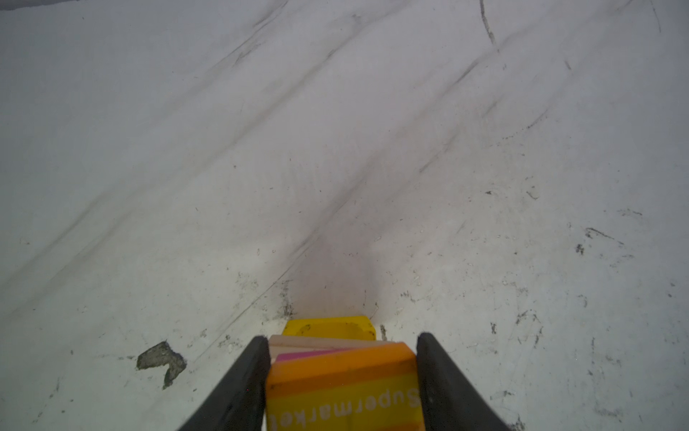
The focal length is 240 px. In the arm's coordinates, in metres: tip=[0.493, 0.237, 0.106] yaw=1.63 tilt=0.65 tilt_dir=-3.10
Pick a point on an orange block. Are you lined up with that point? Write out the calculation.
Orange block: pixel (350, 389)
Spot straight below the gripper: (337, 347)
Gap right in the picture ≈ 0.004 m
Gap up in the picture ≈ -0.004 m
Picture right, in the arm's axes = (cos(yaw), sin(yaw)) = (cos(1.63), sin(1.63)) = (-0.059, 0.998)
Picture up, in the arm's axes = (-sin(yaw), cos(yaw)) = (-0.998, -0.059)
Move = gap right × picture right + gap up × picture up = 0.004 × (-0.059, 0.998) + (-0.004) × (-0.998, -0.059) = (0.004, 0.004) m
Target = tip + move = (0.493, 0.237) + (0.004, 0.004) = (0.497, 0.241) m
Distance to move = √(0.004² + 0.004²) = 0.006 m
Lined up (within 0.02 m)? 0.006 < 0.02, so yes
